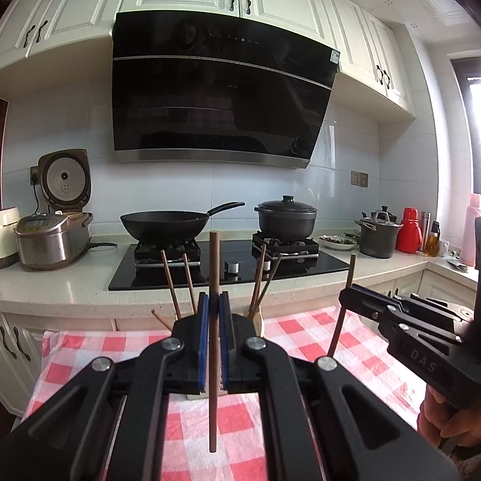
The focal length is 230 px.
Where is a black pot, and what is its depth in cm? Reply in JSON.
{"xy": [285, 219], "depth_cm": 76.8}
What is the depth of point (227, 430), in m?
0.270
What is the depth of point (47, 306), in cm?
44.1
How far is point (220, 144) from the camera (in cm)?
89.7
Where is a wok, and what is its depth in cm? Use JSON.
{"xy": [160, 228], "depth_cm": 66.1}
